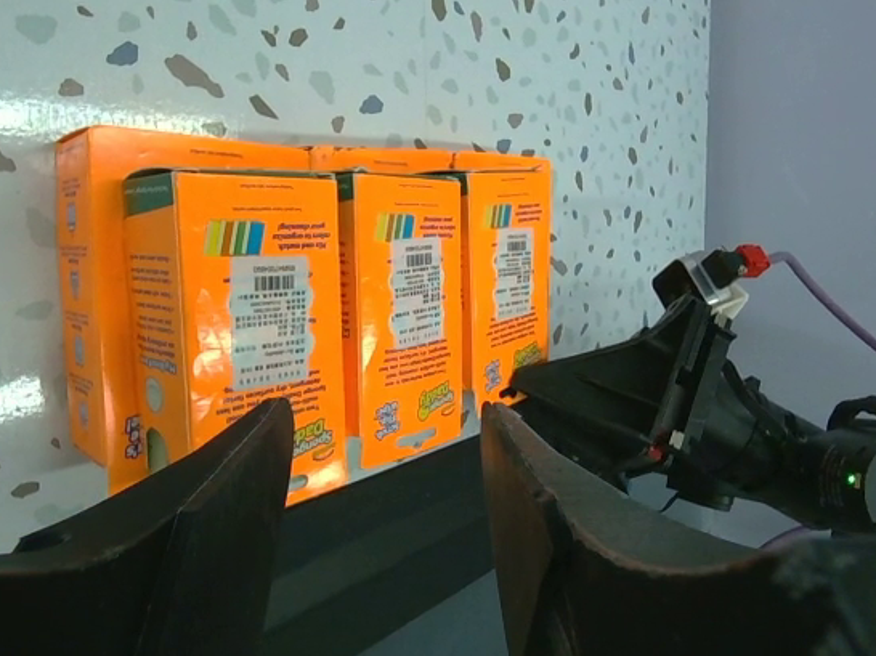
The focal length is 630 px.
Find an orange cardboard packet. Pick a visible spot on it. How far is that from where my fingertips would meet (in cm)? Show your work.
Where the fingertips would meet: at (384, 410), depth ≈ 14.8 cm
Orange cardboard packet: at (400, 220), depth ≈ 27.9 cm
Forward = object depth - fingertip depth = 27.9 - 14.8 = 13.1 cm
Right of the fingertips ≈ 0.0 cm
Down from the fingertips ≈ -6.3 cm
Distance = √(forward² + right² + down²) = √(13.1² + 0.0² + (-6.3)²) = 14.5 cm
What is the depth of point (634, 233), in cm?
64.8
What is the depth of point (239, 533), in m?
0.102
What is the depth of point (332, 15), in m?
0.358
